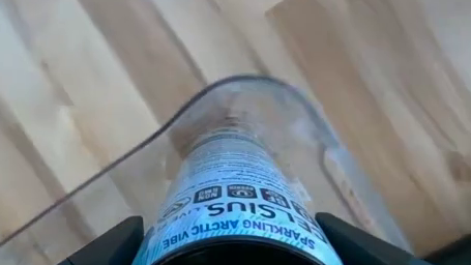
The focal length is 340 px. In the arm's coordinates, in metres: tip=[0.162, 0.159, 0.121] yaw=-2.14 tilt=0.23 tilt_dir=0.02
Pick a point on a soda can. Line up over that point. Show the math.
Soda can: pixel (237, 234)
Spot straight below the gripper: (229, 228)
Offset right in the image: about 0.002 m
Offset up in the image: about 0.013 m
Image right, in the arm's axes = (cos(yaw), sin(yaw)) = (cos(-2.14), sin(-2.14)) = (-0.539, -0.842)
Image up, in the arm's axes = (-sin(yaw), cos(yaw)) = (0.842, -0.539)
Move = offset right * image right + offset up * image up = 0.002 * (-0.539, -0.842) + 0.013 * (0.842, -0.539) = (0.010, -0.009) m
Target = tip + move = (0.162, 0.159) + (0.010, -0.009) = (0.172, 0.150) m
Length of the move = sqrt(0.010^2 + (-0.009)^2) = 0.013 m
Lined up already (within 0.02 m)? 0.013 < 0.02, so yes
